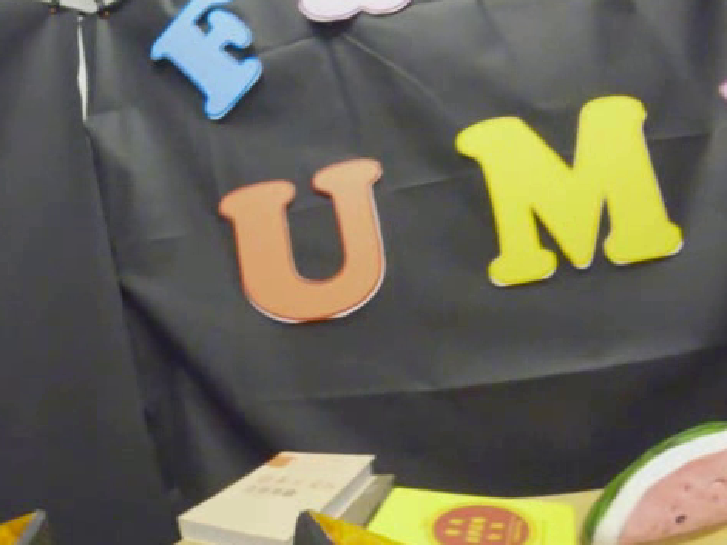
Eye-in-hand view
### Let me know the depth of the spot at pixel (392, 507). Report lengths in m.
Roughly 0.594 m from the viewpoint.

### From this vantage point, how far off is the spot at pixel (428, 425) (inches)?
Around 34.4 in.

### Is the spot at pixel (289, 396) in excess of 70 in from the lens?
nope

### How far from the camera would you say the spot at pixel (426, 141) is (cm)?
About 88.5 cm.

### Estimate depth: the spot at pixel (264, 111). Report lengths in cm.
About 98.2 cm from the camera.

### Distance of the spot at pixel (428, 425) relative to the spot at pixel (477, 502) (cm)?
Roughly 28.9 cm in a straight line.

